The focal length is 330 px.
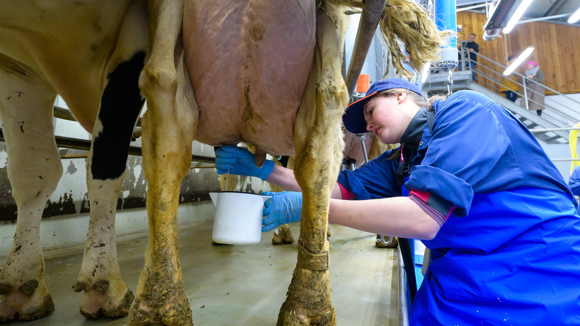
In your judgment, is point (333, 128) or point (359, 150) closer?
point (333, 128)

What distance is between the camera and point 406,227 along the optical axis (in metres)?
1.12

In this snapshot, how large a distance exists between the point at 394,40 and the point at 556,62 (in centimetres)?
1574

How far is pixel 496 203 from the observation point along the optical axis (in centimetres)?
115

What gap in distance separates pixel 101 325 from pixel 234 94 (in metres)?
1.06

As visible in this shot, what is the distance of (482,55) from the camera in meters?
14.0

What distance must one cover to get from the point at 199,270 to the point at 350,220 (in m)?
1.34

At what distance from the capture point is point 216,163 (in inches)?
68.5

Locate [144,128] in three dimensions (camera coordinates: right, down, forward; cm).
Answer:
(-51, -12, 116)

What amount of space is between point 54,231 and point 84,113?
1503mm

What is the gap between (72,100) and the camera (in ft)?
5.36

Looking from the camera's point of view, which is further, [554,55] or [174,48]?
[554,55]

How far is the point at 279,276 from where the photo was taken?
210cm

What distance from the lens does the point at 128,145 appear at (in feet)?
5.01

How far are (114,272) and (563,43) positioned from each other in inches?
673

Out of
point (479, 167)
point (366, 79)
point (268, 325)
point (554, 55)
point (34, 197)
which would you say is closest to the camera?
point (479, 167)

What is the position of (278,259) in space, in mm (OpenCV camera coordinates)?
(-91, 742, 2580)

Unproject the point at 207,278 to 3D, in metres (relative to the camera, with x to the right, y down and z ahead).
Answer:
(-0.50, 0.70, 2.02)

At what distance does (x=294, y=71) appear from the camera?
1306mm

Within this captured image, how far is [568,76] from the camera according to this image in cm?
1275

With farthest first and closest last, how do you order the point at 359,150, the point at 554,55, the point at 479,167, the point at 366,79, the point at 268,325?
the point at 554,55
the point at 359,150
the point at 366,79
the point at 268,325
the point at 479,167

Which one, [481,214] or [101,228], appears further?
[101,228]

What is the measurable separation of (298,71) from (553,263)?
1094 mm
